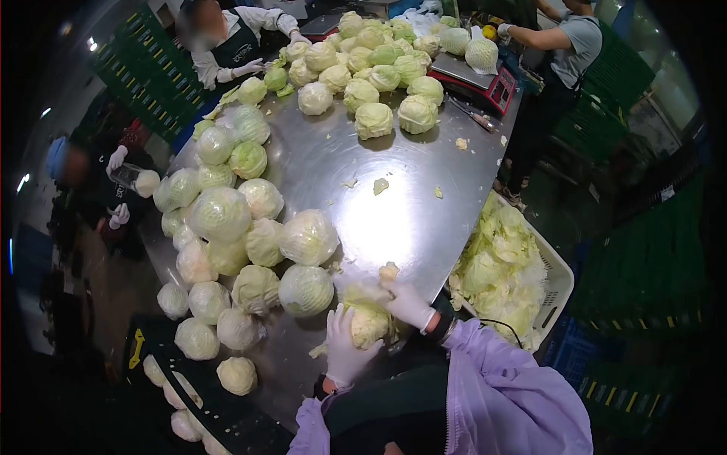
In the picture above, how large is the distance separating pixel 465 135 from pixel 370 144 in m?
0.313

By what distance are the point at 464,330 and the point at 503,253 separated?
441 millimetres

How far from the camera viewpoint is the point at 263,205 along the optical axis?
0.584 m

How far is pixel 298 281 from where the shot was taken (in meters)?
0.467

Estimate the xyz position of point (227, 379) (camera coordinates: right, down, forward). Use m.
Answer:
(-0.367, 0.408, 0.429)

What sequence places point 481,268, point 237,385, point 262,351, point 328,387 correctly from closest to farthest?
point 328,387 < point 237,385 < point 262,351 < point 481,268

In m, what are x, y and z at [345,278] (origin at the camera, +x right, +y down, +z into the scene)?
(-0.052, 0.136, 0.570)

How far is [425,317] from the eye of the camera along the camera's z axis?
15.39 inches

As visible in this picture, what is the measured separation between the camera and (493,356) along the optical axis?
30.3cm

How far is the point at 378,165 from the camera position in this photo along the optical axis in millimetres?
672

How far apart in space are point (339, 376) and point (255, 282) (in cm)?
28.5

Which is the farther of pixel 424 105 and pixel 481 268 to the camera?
pixel 481 268

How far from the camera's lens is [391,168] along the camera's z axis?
663 mm

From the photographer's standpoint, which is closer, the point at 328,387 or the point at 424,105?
the point at 328,387

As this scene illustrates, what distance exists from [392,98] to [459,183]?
1.323 feet

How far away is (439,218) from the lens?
1.978 feet

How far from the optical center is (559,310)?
64.1cm

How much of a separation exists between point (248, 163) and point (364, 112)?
1.235 feet

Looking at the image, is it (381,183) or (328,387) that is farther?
(381,183)

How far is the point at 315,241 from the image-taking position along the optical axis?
0.503m

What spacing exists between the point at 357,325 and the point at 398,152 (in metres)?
0.503

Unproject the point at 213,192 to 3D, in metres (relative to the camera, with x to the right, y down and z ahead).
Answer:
(-0.377, -0.079, 0.482)

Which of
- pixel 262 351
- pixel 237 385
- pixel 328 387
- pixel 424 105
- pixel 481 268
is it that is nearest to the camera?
pixel 328 387
